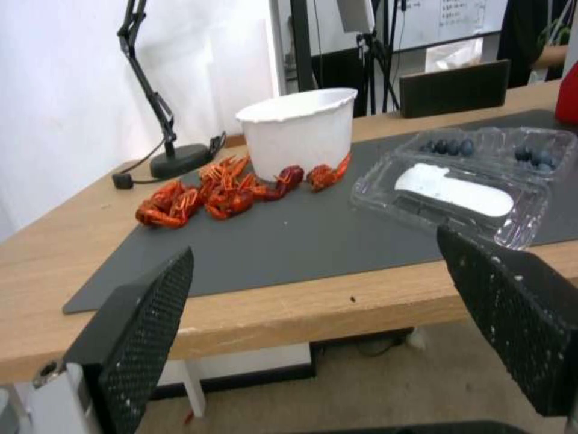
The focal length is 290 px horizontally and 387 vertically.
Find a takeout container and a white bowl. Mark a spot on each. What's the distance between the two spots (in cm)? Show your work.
Takeout container: at (530, 150), depth ≈ 37.0 cm
White bowl: at (297, 138), depth ≈ 45.6 cm
Gap in the image plane ≈ 29.8 cm
Depth gap = 45.6 − 37.0 = 8.6 cm
Distance = √(gap in the image plane² + depth gap²) = √(29.8² + 8.6²) = 31.0 cm
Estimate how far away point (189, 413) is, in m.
1.120
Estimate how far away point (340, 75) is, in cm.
257.8
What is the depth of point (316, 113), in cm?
44.5
